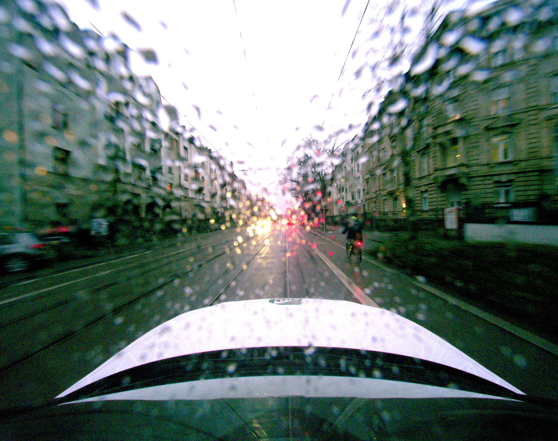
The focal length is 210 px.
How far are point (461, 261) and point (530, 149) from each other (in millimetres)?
19519

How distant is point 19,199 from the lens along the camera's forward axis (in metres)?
13.4

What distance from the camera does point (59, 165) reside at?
16152mm

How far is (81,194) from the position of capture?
17474mm

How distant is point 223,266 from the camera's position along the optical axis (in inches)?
279

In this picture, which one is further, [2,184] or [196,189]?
[196,189]

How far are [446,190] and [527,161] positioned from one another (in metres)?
5.28

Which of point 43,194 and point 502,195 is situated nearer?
point 43,194

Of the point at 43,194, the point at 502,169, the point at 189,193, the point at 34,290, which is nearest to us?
the point at 34,290

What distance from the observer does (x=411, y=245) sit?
762 centimetres

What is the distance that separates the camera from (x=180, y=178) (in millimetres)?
33661

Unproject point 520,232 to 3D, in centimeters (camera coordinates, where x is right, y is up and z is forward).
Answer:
(898, -49, 791)

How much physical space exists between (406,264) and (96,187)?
2409 centimetres

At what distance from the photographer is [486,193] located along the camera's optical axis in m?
17.5

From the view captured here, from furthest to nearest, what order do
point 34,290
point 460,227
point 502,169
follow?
1. point 502,169
2. point 460,227
3. point 34,290

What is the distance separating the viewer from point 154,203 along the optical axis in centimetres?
2409

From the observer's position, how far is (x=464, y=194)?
18348 mm

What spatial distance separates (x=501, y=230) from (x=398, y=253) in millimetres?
4947

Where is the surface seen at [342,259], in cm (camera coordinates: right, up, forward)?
(222, -147, 772)

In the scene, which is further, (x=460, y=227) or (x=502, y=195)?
(x=502, y=195)

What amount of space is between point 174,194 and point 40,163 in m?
13.8

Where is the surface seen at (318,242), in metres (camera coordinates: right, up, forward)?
(2.30, -1.52, 13.62)

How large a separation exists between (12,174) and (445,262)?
2325 cm
